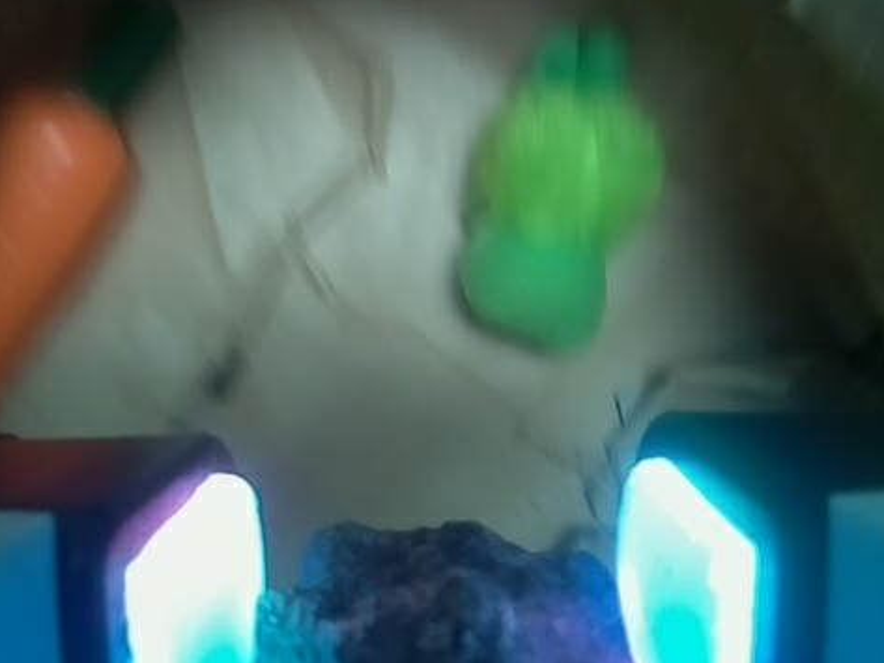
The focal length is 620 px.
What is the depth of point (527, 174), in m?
0.137
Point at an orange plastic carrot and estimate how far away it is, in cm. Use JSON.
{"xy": [53, 172], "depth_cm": 14.2}
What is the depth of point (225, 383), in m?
0.166
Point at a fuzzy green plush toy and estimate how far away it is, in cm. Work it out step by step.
Position in the image: (572, 163)
Edge pixels: (498, 329), (623, 47)
Span in pixels = √((623 - 498)² + (329 - 47)²) = 308 px
Actual span ≈ 7.2 cm
Distance = focal length × actual span / span in pixels = 620 × 7.2 / 308 = 14.5 cm
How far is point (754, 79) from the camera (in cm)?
13.8
